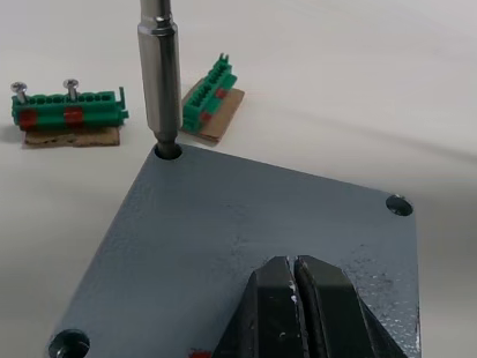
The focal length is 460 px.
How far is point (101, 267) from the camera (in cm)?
9.8
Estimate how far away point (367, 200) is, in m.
0.12
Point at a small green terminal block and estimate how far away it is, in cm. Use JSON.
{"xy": [206, 101], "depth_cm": 20.0}
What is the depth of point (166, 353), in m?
0.09
